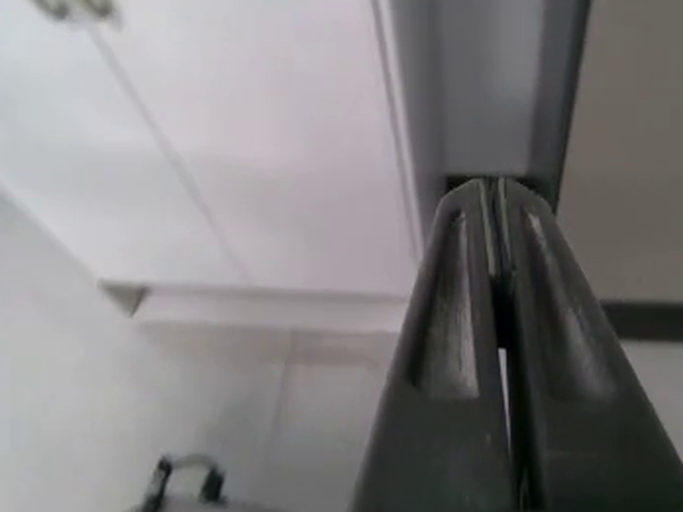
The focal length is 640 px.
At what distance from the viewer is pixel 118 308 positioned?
1.295 m

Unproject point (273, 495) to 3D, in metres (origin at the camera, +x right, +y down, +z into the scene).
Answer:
(-0.106, 0.396, 1.102)

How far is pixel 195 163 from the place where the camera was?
2.927 feet

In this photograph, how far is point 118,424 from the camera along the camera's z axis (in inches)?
47.18

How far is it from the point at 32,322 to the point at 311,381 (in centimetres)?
54.8

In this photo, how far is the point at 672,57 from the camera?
608mm

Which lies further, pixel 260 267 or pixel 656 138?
pixel 260 267

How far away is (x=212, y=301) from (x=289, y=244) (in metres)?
0.286

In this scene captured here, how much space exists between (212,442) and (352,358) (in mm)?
275

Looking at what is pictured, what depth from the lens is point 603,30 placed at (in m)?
0.595

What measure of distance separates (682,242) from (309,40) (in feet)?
2.046

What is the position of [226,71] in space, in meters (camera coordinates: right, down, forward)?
(-0.122, -0.202, 0.719)

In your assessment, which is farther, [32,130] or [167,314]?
[167,314]

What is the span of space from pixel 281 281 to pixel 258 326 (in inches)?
4.25

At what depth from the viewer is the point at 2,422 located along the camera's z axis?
48.54 inches

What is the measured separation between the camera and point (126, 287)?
1.306 metres

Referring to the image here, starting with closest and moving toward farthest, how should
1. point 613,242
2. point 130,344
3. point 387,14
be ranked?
point 387,14 < point 613,242 < point 130,344

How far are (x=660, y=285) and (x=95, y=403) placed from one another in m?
1.014

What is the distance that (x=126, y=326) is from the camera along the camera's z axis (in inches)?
50.24

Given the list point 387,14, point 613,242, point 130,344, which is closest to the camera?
point 387,14

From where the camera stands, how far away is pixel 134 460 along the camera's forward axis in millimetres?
1166

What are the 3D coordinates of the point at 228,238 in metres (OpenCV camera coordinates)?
(-0.174, -0.029, 1.066)

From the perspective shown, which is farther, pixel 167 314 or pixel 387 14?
pixel 167 314
